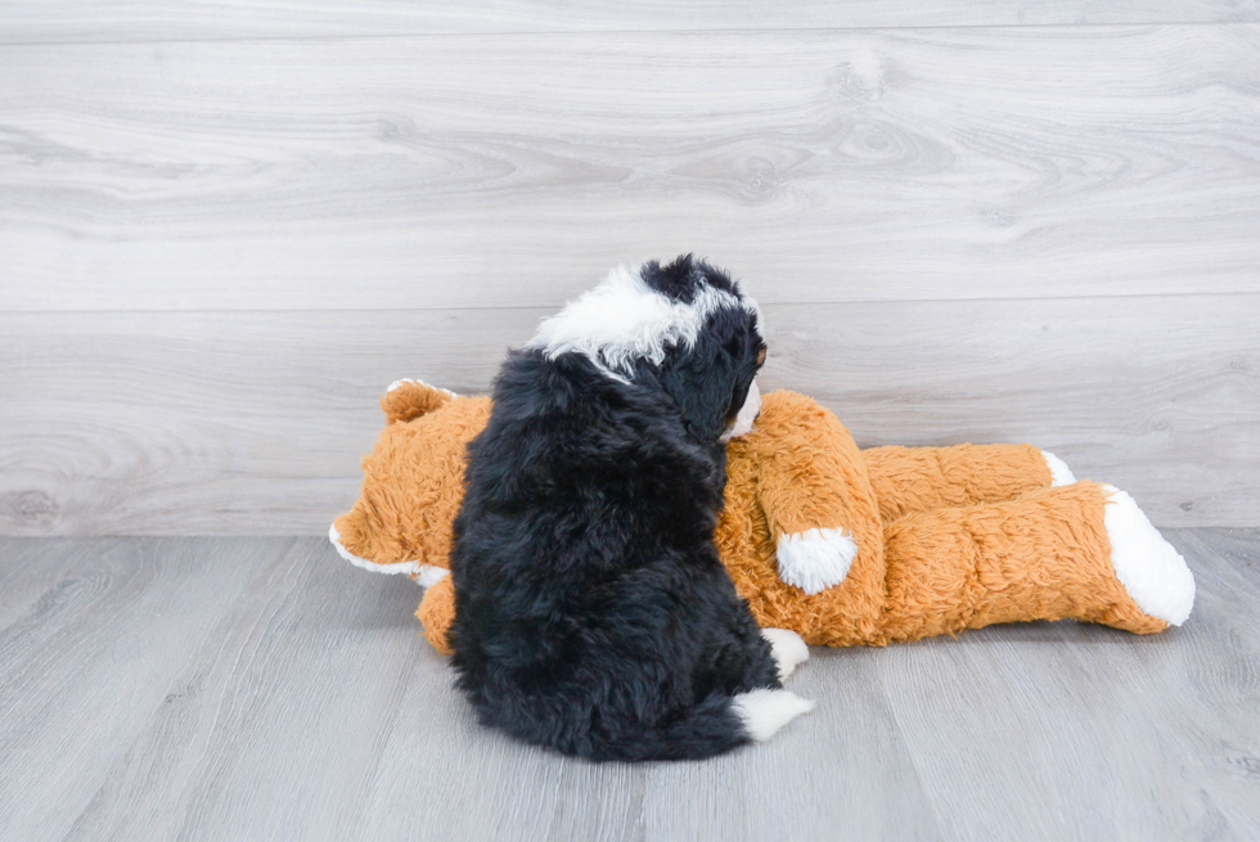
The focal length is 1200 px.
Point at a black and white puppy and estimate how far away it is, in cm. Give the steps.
Position in the image: (617, 530)
Endpoints: (606, 757), (633, 271)
Apparent span = √((633 − 606)² + (757 − 271)²) = 487 px
Actual span ≈ 27.4 cm
Depth = focal length × actual span / apparent span = 1200 × 27.4 / 487 = 67.5 cm
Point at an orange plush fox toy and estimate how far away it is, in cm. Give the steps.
Position in the image: (824, 528)
Endpoints: (368, 483), (1184, 567)
Apparent span = √((1184 − 368)² + (567 − 483)²) = 820 px
Actual span ≈ 52.1 cm
Depth = focal length × actual span / apparent span = 1200 × 52.1 / 820 = 76.2 cm
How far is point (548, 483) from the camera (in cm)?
67.1
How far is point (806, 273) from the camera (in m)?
0.865
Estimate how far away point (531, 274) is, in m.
0.876
